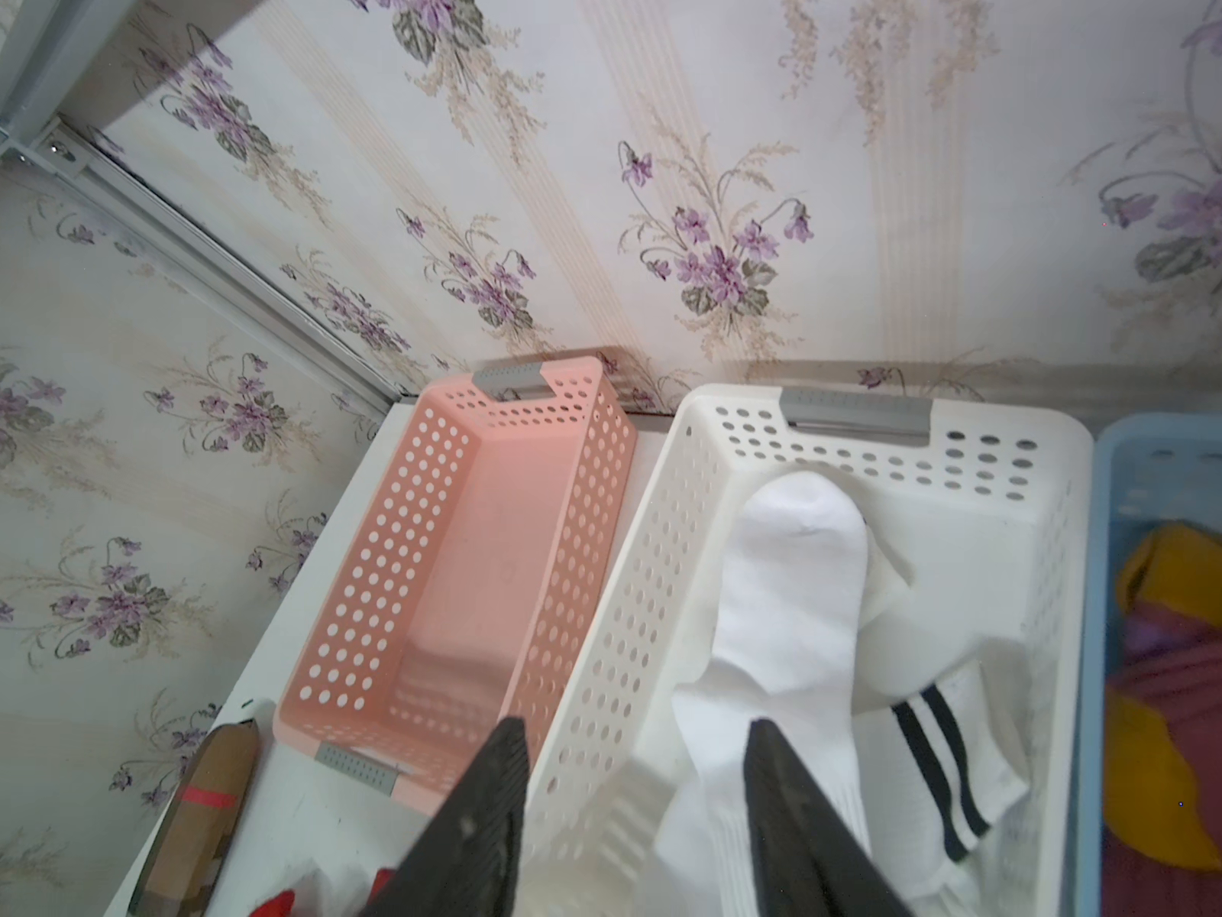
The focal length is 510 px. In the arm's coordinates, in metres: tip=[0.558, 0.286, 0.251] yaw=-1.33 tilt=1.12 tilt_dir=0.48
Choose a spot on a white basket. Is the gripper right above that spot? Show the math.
White basket: pixel (975, 504)
Spot straight below the gripper: (829, 806)
Gap right in the image ≈ 0.113 m
Gap up in the image ≈ 0.138 m
Image right, in the arm's axes = (cos(yaw), sin(yaw)) = (cos(-1.33), sin(-1.33)) = (0.238, -0.971)
Image up, in the arm's axes = (-sin(yaw), cos(yaw)) = (0.971, 0.238)
Move = gap right * image right + gap up * image up = 0.113 * (0.238, -0.971) + 0.138 * (0.971, 0.238) = (0.161, -0.077) m
Goal = tip + move = (0.558, 0.286) + (0.161, -0.077) = (0.719, 0.209) m
Distance to move = sqrt(0.161^2 + (-0.077)^2) = 0.178 m
Lined up (within 0.02 m)? 0.178 >= 0.02, so no
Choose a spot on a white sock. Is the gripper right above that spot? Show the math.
White sock: pixel (782, 666)
Spot straight below the gripper: (829, 806)
Gap right in the image ≈ -0.005 m
Gap up in the image ≈ 0.056 m
Image right, in the arm's axes = (cos(yaw), sin(yaw)) = (cos(-1.33), sin(-1.33)) = (0.238, -0.971)
Image up, in the arm's axes = (-sin(yaw), cos(yaw)) = (0.971, 0.238)
Move = gap right * image right + gap up * image up = -0.005 * (0.238, -0.971) + 0.056 * (0.971, 0.238) = (0.053, 0.018) m
Goal = tip + move = (0.558, 0.286) + (0.053, 0.018) = (0.611, 0.304) m
Distance to move = sqrt(0.053^2 + 0.018^2) = 0.056 m
Lined up (within 0.02 m)? 0.056 >= 0.02, so no
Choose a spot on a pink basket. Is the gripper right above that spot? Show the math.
Pink basket: pixel (450, 628)
Spot straight below the gripper: (829, 806)
Gap right in the image ≈ -0.291 m
Gap up in the image ≈ 0.125 m
Image right, in the arm's axes = (cos(yaw), sin(yaw)) = (cos(-1.33), sin(-1.33)) = (0.238, -0.971)
Image up, in the arm's axes = (-sin(yaw), cos(yaw)) = (0.971, 0.238)
Move = gap right * image right + gap up * image up = -0.291 * (0.238, -0.971) + 0.125 * (0.971, 0.238) = (0.052, 0.312) m
Goal = tip + move = (0.558, 0.286) + (0.052, 0.312) = (0.610, 0.598) m
Distance to move = sqrt(0.052^2 + 0.312^2) = 0.316 m
Lined up (within 0.02 m)? 0.316 >= 0.02, so no
